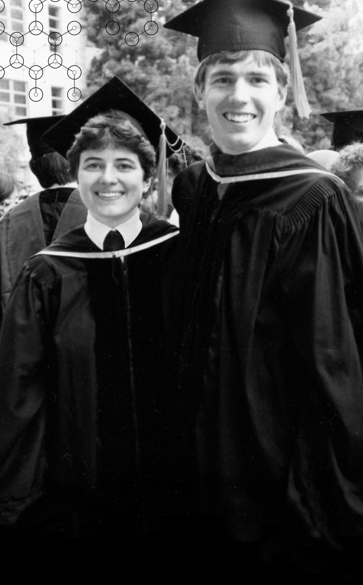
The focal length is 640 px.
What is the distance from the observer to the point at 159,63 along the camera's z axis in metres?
2.48

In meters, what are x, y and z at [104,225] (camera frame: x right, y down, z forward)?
(-0.30, -0.26, 2.51)

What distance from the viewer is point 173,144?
2496mm

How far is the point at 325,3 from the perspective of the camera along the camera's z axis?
2338 millimetres

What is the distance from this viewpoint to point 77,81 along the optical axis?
2584 millimetres

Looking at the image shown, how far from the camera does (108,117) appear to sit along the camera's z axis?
246cm

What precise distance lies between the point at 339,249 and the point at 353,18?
3.07 feet

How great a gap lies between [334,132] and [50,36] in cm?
123

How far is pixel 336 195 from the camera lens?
6.67ft

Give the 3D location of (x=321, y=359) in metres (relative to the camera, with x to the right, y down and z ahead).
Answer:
(0.45, 0.22, 2.07)

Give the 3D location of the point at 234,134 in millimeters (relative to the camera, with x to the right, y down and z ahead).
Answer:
(178, -537, 2170)

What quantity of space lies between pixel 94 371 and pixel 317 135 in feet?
4.22

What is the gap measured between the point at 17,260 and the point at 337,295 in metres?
1.45

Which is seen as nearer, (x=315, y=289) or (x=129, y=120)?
(x=315, y=289)

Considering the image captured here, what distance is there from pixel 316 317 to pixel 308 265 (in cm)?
17

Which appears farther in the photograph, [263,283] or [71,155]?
[71,155]

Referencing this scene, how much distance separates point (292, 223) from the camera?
2075 mm

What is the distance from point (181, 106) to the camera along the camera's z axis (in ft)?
8.01

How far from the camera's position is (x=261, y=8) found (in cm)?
218

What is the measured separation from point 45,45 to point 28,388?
1.40 meters

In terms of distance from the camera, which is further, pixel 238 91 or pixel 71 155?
pixel 71 155
